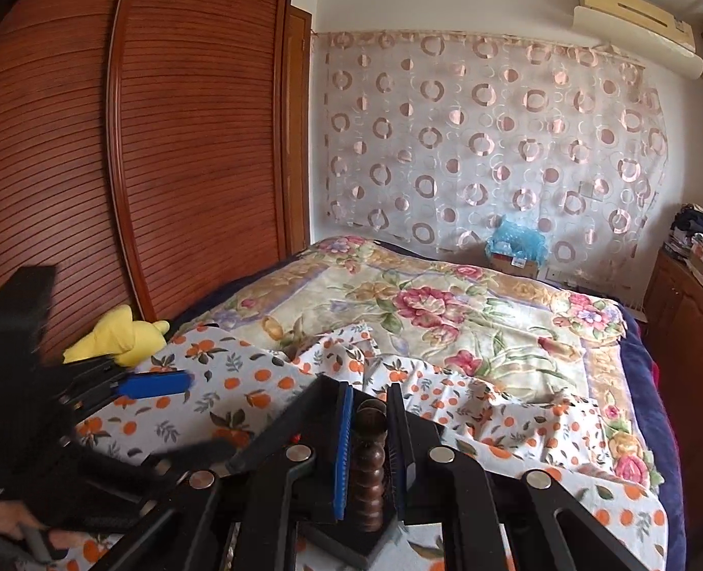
What's the distance to the surface at x=391, y=69 from the camera position? Roughly 169.5 cm.
Could you check which is nearer to the camera, the surface at x=395, y=468 or the surface at x=619, y=230? Pretty sure it's the surface at x=395, y=468.
What is the distance between the camera and the surface at x=277, y=113? Roughly 113.8 cm.
The surface at x=309, y=112 — depth? About 207.8 cm from the camera.
